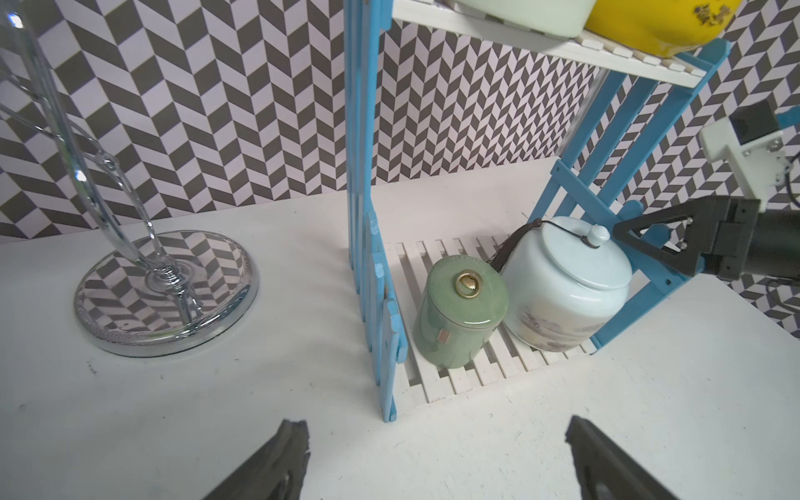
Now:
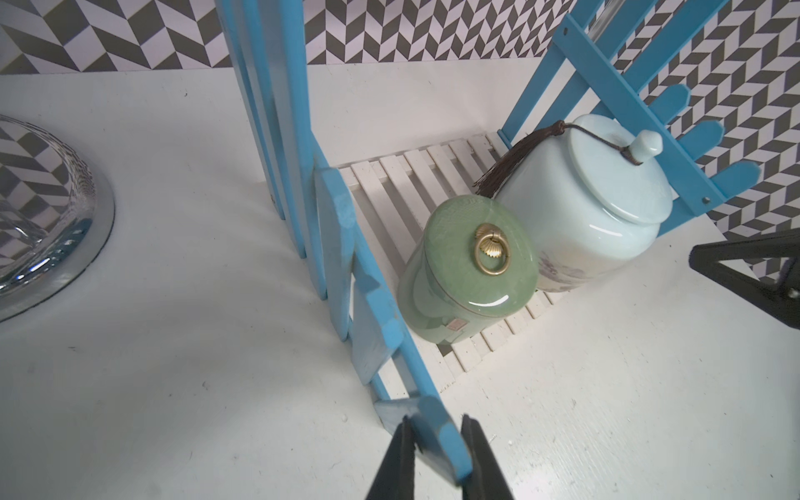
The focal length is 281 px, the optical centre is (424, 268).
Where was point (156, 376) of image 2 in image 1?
[281, 375]
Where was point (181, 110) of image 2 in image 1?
[290, 217]
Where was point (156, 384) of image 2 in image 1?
[281, 380]
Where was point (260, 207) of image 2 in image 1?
[337, 271]
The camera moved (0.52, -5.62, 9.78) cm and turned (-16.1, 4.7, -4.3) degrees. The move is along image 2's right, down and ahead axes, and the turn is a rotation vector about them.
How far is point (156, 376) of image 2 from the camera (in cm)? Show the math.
Match in image 1: (281, 375)
Lens distortion: small
Corrected for the turn = (281, 375) rotated by (16.1, -4.7, 4.3) degrees = (256, 283)
Disparity in x = 256 - 156 = 100 px
Pixels from centre = 256 - 424 = -168 px
Depth = (focal length * move right - pixels from centre * move ahead) / disparity = (281 * 0.52 - (-168) * 9.78) / 100 = (146.12 - (-1643.04)) / 100 = 1789.16 / 100 = 17.9 cm
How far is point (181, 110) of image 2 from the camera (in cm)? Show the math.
Match in image 1: (290, 217)
Lens distortion: small, but non-square pixels can throw off triangulation
Estimated depth ≈ 26.0 cm
